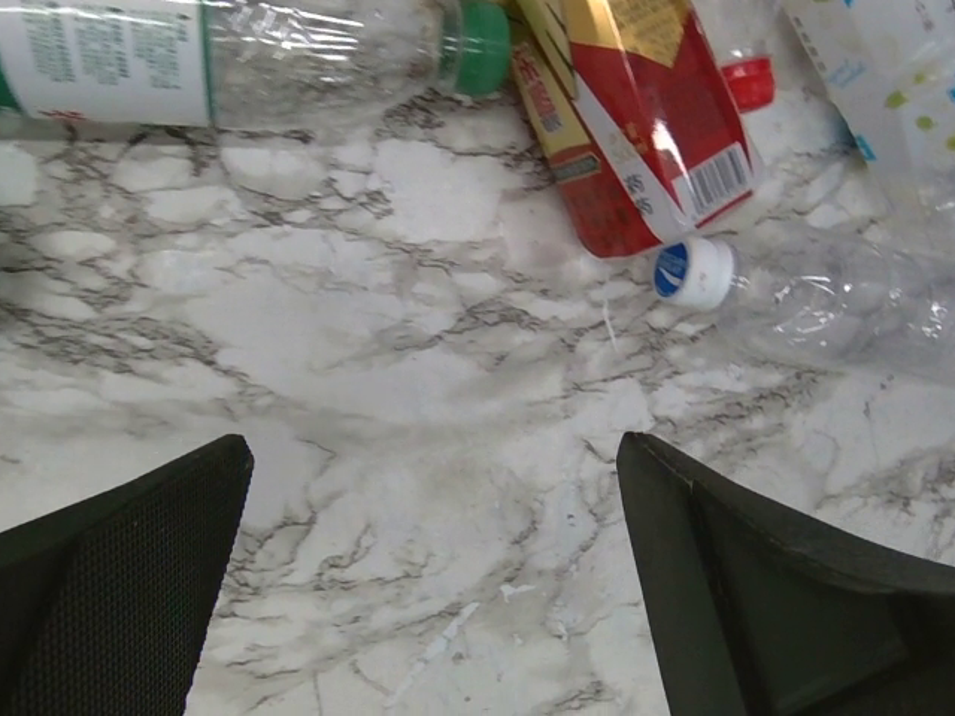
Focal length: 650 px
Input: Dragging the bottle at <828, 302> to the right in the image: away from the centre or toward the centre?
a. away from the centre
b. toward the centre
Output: a.
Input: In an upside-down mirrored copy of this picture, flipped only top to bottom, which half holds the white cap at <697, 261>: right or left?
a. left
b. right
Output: b.
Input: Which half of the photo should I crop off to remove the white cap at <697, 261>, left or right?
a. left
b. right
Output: b.
